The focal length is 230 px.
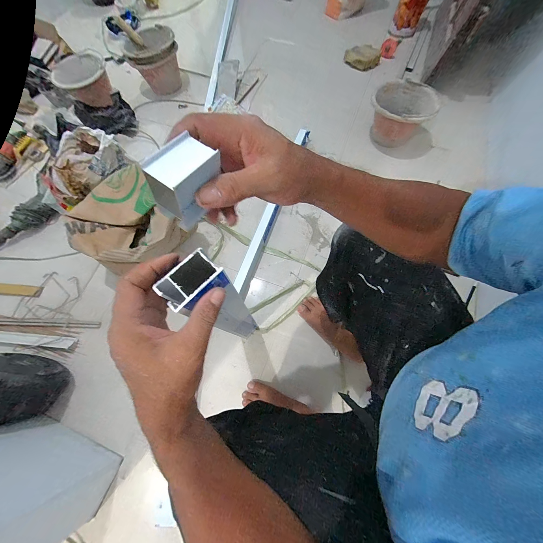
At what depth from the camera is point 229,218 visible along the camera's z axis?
26.0cm

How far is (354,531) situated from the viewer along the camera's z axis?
26.4cm

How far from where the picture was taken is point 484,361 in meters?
0.22

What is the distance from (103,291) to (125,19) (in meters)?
1.66

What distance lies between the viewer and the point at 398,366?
0.41m

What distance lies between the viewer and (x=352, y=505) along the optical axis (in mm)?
287

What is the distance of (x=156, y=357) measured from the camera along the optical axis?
7.62 inches

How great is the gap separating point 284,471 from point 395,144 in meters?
1.26

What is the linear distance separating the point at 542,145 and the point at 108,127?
185.4 cm

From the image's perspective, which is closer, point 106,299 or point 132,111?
point 106,299

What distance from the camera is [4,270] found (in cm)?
87.2

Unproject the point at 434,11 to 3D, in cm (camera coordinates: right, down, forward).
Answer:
(97.2, -154.8, 136.7)

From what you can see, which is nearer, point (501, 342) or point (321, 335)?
point (501, 342)

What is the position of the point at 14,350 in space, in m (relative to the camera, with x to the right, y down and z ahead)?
(-0.833, 0.255, 0.745)

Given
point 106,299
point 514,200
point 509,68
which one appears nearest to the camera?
point 514,200

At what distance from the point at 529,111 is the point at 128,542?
1.93 meters

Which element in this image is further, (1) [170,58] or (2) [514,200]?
(1) [170,58]

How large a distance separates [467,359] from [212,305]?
0.899 feet

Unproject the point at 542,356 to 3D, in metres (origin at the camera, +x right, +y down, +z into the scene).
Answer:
(0.207, 0.065, 0.176)

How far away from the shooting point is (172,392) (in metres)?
0.19

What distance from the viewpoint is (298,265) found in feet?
2.80

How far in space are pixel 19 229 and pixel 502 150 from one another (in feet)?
6.42

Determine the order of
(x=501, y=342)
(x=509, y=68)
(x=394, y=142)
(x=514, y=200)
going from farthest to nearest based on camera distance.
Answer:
(x=509, y=68) > (x=394, y=142) > (x=514, y=200) > (x=501, y=342)
